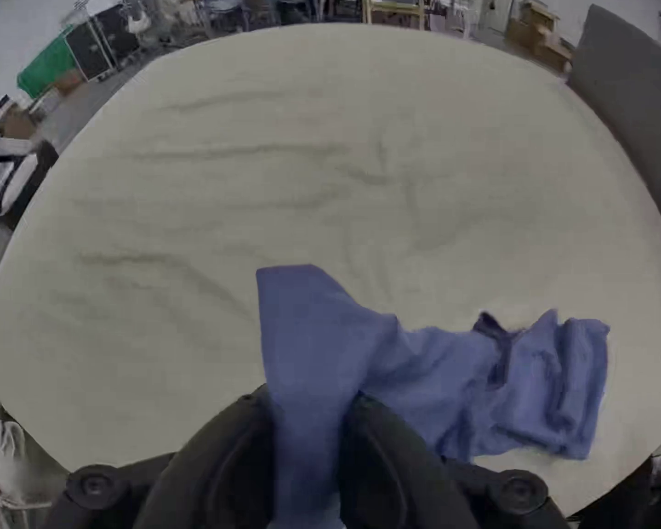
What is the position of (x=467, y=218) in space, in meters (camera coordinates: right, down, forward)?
(0.182, -0.061, 0.314)

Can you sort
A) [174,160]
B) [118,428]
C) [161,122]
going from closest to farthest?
[118,428] → [174,160] → [161,122]

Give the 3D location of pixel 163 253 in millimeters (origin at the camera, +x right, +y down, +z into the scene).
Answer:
(-221, -16, 300)

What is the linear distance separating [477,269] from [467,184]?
0.14m

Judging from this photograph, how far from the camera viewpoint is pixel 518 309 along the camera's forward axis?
26.0 cm

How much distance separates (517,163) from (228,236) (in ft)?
1.61

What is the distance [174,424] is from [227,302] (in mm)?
151

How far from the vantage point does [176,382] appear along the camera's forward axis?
23.0cm

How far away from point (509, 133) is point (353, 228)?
0.42 m

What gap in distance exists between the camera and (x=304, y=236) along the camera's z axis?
1.004 feet

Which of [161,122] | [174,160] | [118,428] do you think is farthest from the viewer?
[161,122]

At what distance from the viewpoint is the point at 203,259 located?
0.29 meters

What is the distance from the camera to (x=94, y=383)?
0.22 m

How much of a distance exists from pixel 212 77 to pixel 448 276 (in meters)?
0.75

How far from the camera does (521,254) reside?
291 millimetres

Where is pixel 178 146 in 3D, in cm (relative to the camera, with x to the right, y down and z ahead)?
(-28.0, -22.5, 40.3)

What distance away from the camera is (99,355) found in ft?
0.78

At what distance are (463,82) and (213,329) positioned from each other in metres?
0.76

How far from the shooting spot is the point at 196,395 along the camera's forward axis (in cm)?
22.5

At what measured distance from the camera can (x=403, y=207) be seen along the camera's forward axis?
32.2 cm

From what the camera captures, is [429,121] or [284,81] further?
[284,81]

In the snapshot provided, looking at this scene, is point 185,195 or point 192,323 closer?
point 192,323

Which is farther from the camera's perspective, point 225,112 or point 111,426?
point 225,112
